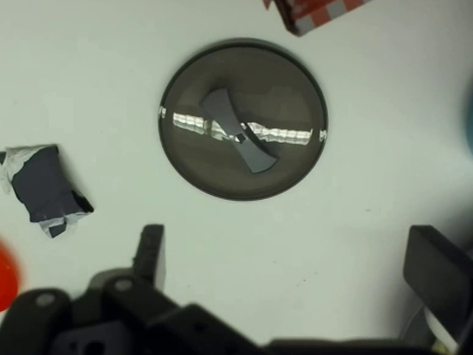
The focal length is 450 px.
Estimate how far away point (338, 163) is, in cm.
30.4
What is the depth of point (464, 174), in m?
0.295
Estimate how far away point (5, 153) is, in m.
0.337
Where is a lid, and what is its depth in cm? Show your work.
Location: (242, 106)
Opposite edges: (188, 61), (296, 182)
Size in the image = sqrt((296 - 188)^2 + (182 - 61)^2) = 162 px
True size: about 11.1 cm
Depth = focal length * true size / size in the image = 450 * 11.1 / 162 = 30.8 cm
